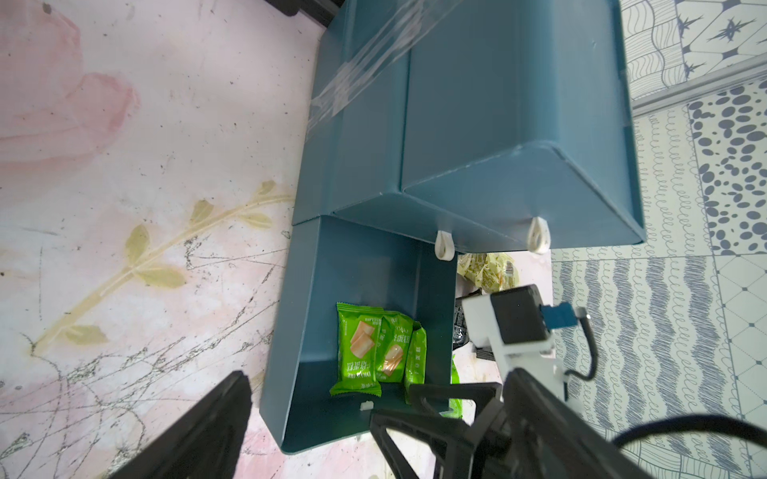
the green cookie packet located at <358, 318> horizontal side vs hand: left
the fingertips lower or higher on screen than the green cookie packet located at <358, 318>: lower
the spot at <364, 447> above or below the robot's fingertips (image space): below
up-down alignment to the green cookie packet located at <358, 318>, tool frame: down 4.5 inches
